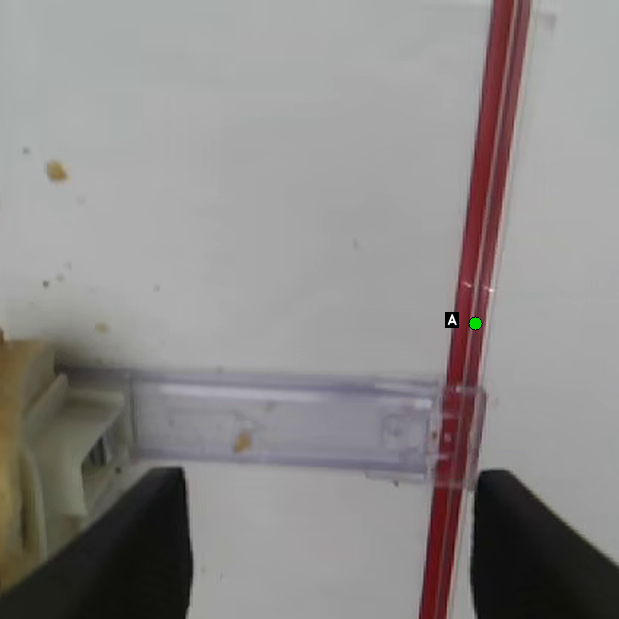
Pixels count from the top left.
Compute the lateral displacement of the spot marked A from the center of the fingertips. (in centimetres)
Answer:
right 4.6
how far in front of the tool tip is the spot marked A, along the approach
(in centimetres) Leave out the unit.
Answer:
11.1
